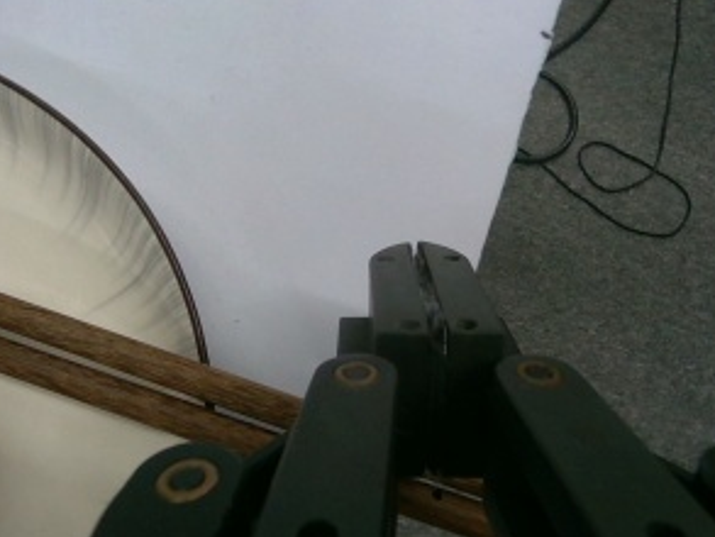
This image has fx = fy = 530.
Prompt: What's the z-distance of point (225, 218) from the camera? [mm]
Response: 148 mm

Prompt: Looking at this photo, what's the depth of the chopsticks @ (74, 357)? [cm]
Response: 12.1 cm

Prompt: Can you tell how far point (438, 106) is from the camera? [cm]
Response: 16.3 cm

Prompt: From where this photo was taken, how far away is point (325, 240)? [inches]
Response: 5.9 in

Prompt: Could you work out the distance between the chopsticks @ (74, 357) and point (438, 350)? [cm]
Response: 8.6 cm

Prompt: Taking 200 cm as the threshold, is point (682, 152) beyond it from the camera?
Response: No

